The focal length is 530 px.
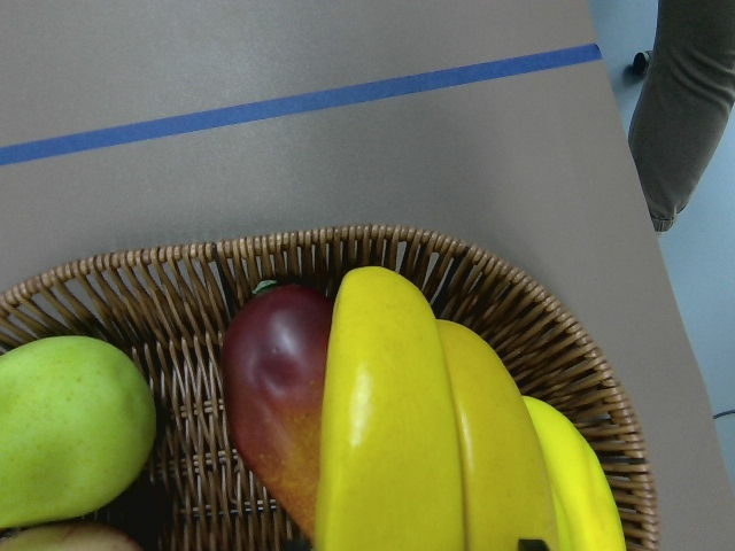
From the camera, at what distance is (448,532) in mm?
132

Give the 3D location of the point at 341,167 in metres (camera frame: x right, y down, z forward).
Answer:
(-0.014, -0.056, 0.276)

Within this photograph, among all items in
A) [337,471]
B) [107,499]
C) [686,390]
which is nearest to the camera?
[337,471]

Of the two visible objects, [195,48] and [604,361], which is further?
[195,48]

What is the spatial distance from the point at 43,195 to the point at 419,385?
8.98 inches

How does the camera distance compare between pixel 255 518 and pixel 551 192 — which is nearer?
pixel 255 518

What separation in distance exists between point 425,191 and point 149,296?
0.143 meters

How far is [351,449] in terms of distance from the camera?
0.456 ft

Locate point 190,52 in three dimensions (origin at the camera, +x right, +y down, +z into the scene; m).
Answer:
(-0.095, -0.119, 0.284)

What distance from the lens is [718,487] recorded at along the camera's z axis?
0.255 metres

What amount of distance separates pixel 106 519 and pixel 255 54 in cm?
23.8

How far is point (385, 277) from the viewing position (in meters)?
0.184

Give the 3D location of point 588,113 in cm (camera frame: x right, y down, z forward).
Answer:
(11.9, -8.6, 28.5)

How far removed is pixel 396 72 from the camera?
28.5 centimetres

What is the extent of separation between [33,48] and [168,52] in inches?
2.83

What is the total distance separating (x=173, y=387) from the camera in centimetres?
24.5

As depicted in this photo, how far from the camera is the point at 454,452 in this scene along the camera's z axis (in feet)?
0.469

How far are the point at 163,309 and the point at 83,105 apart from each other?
0.126 m

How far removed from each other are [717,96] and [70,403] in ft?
3.043

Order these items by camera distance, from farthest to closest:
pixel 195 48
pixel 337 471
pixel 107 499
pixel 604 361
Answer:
pixel 195 48 → pixel 604 361 → pixel 107 499 → pixel 337 471

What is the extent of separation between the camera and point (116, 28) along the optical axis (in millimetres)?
286

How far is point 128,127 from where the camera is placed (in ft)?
0.907

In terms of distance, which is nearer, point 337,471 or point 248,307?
point 337,471
